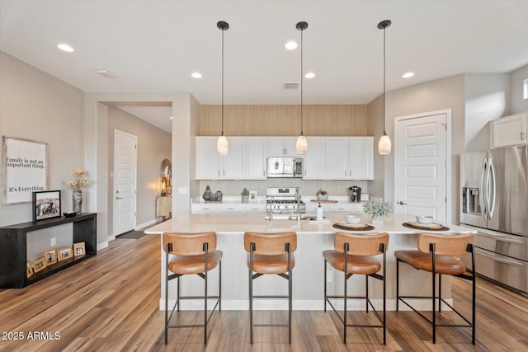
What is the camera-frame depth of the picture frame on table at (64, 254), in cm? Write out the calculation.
Edge pixels: (57, 255), (73, 252)
Physical span parallel to the image plane: about 26.1 cm
Apparent span = sqrt((73 - 57)^2 + (255 - 252)^2) = 16 px
Focal length: about 240 px
Distance = focal length * physical span / apparent span = 240 * 26.1 / 16 = 391.5 cm
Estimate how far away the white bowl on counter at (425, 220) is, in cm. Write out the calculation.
Edge pixels: (415, 219), (434, 219)
Physical span parallel to the image plane: about 19.0 cm
Apparent span = 434 - 415 = 19 px
Distance = focal length * physical span / apparent span = 240 * 19.0 / 19 = 240.0 cm
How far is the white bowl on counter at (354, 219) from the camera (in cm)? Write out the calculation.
Edge pixels: (345, 219), (361, 219)
Physical span parallel to the image plane: about 16.1 cm
Apparent span = 361 - 345 = 16 px
Distance = focal length * physical span / apparent span = 240 * 16.1 / 16 = 241.5 cm
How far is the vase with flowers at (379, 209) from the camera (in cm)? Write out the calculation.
Edge pixels: (363, 208), (391, 208)
Physical span parallel to the image plane: about 30.2 cm
Apparent span = 391 - 363 = 28 px
Distance = focal length * physical span / apparent span = 240 * 30.2 / 28 = 258.9 cm
